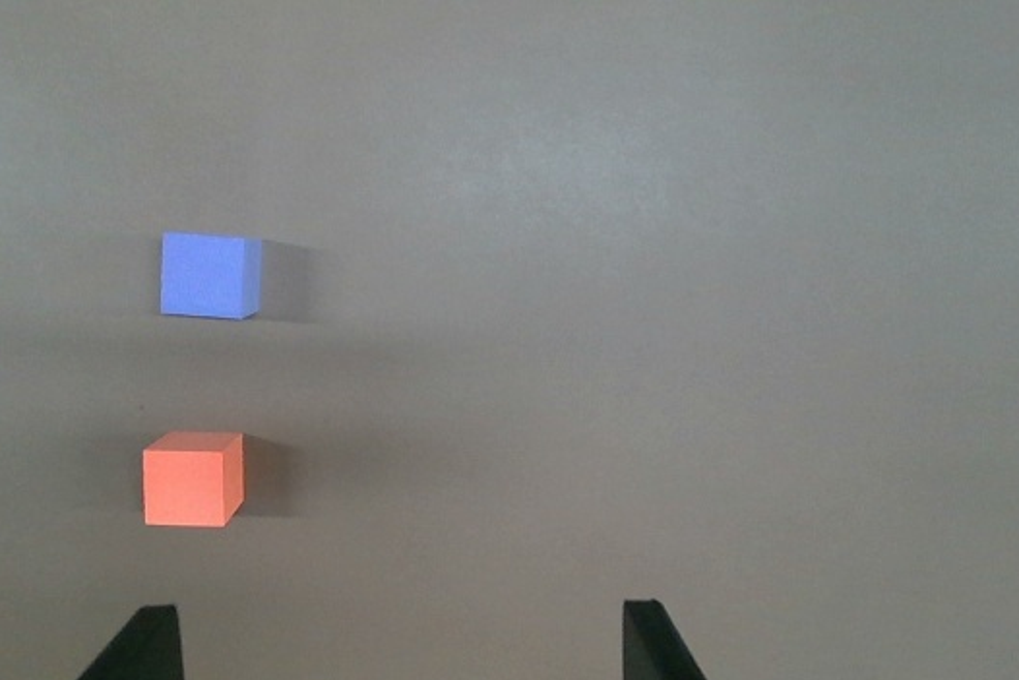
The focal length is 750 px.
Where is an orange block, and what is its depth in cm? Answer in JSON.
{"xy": [190, 479], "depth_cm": 57.6}
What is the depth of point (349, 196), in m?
0.60
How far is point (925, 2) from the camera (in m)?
0.59
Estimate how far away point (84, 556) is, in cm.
64.7
